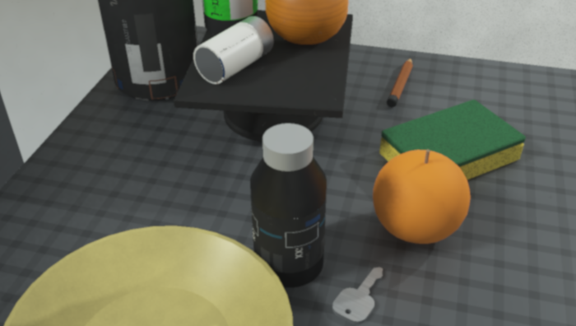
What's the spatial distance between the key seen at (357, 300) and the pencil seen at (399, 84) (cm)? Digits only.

25.9

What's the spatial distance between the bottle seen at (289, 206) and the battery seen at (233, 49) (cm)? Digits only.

16.8

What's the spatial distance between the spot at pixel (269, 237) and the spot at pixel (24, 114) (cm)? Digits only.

198.2

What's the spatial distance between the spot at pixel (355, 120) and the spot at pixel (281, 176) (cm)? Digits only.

21.5

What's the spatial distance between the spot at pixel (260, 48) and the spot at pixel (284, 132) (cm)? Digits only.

15.6

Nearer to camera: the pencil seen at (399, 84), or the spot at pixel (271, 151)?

spot at pixel (271, 151)

